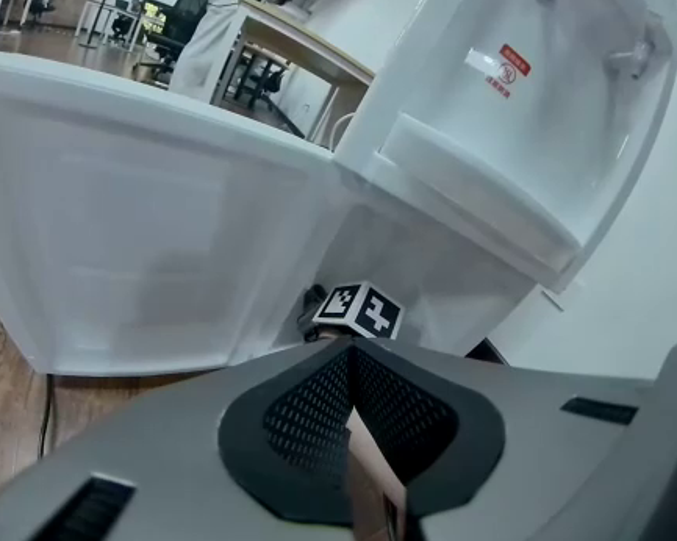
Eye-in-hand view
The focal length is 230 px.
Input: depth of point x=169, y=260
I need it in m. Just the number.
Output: 0.173
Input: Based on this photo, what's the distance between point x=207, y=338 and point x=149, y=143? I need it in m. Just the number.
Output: 0.246
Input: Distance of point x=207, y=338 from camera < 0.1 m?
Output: No.
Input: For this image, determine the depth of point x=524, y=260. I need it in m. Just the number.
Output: 0.172
